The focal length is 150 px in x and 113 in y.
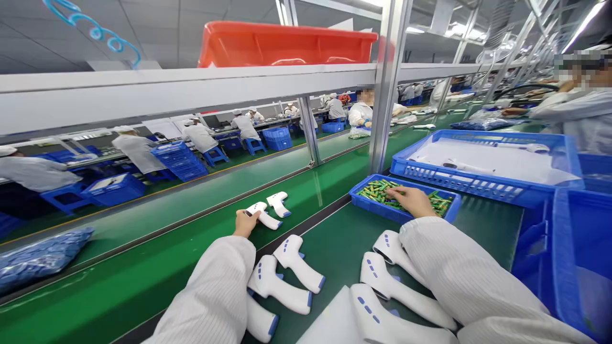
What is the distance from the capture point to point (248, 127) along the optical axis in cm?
355.0

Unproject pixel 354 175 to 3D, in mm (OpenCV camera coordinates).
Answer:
(296, 12, 809)

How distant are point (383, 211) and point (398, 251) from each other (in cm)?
13.8

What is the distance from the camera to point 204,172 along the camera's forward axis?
3391mm

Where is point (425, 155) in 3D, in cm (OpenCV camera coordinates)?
(61.5, -12.3, 73.0)

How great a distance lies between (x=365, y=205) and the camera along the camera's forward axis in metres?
0.478

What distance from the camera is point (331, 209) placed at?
20.50 inches

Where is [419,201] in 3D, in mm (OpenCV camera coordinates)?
(282, 87, 350)

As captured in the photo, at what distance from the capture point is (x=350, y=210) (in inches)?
20.30

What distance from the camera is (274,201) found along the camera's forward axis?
583 millimetres

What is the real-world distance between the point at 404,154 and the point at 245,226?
78.7cm

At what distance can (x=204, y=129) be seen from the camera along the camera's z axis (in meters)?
3.057

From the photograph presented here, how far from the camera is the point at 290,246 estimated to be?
38.2 cm

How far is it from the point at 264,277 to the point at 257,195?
376mm

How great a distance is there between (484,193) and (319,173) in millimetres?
632

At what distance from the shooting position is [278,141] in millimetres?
3669

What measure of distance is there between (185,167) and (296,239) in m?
3.593
